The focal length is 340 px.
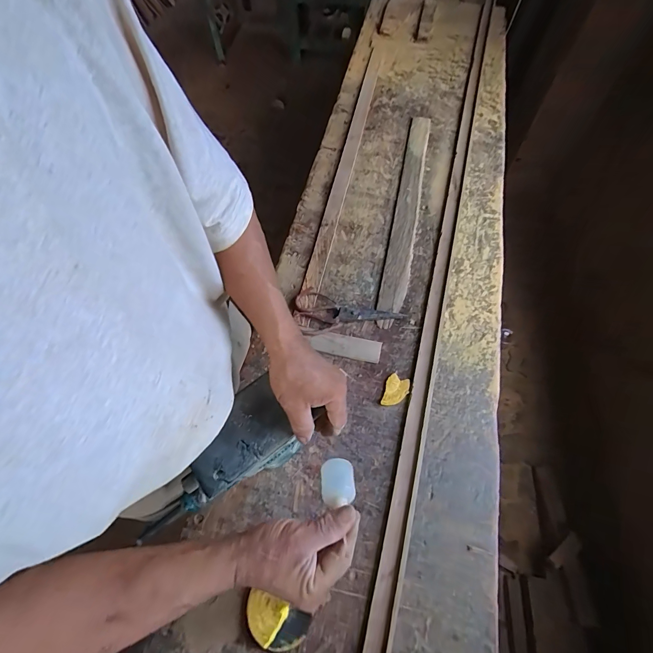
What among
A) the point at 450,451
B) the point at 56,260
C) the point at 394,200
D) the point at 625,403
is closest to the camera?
the point at 56,260

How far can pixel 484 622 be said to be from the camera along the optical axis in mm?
481

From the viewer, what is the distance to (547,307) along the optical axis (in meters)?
1.412

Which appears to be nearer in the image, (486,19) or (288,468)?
(288,468)

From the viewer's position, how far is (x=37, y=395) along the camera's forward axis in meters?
0.182

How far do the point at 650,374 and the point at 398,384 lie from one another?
3.405 feet

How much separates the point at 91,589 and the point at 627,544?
1292 millimetres

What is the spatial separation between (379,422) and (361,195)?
53.7 cm

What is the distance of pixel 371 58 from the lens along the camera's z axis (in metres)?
1.076

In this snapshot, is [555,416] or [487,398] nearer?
[487,398]

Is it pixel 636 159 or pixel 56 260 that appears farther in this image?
pixel 636 159

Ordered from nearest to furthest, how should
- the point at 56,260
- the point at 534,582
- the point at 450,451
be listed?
the point at 56,260, the point at 450,451, the point at 534,582

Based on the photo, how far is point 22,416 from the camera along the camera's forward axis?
179 millimetres

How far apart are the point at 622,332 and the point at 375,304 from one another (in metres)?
1.052

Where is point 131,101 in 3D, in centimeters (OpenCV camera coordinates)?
(-12.1, -14.1, 21.5)

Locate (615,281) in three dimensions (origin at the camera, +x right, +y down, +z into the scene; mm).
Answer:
(1031, -159, 1227)

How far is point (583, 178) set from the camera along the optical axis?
133.1cm

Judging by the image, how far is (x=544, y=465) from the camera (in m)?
1.179

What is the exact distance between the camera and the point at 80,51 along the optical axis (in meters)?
0.182

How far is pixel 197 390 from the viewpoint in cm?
30.4

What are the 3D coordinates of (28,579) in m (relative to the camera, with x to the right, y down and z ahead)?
(-0.267, 0.226, 0.309)

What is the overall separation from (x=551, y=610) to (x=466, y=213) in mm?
1133

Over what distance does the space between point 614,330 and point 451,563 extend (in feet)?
3.748
